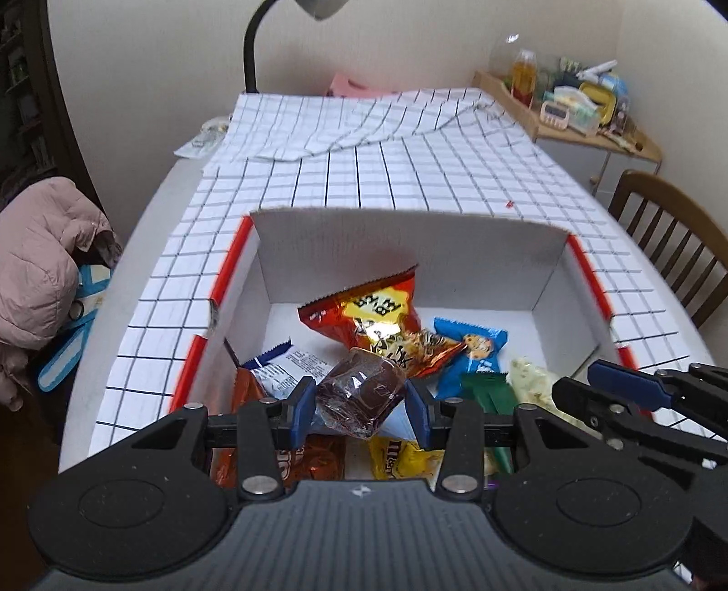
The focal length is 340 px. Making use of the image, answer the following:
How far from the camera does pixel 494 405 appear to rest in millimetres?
225

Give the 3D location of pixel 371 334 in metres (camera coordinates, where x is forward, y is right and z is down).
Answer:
(0.238, 0.008, 0.022)

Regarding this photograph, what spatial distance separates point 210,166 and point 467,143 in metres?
0.503

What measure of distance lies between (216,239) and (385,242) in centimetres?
24.3

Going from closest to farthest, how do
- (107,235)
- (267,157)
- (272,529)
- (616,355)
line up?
(272,529) → (616,355) → (267,157) → (107,235)

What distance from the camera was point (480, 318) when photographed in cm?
32.5

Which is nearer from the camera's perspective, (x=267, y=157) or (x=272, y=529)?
(x=272, y=529)

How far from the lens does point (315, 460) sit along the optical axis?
0.192 m

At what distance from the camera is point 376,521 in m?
0.051

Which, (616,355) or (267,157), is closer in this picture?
(616,355)

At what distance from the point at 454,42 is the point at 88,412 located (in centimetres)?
112.3

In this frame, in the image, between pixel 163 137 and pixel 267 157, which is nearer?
pixel 267 157

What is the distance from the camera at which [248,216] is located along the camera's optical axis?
0.850 feet

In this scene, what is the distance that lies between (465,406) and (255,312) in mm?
222

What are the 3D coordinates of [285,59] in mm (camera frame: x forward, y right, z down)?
(736, -203, -659)

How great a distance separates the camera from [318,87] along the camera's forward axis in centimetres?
81.5

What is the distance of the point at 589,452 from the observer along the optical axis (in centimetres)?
6.1

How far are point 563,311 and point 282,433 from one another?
0.869ft

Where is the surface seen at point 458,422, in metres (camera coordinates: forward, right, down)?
(0.088, 0.027, 0.033)

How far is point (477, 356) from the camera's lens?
0.831 ft

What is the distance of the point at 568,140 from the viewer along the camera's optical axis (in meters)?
0.665

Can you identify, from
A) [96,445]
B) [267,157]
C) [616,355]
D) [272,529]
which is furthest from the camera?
[267,157]
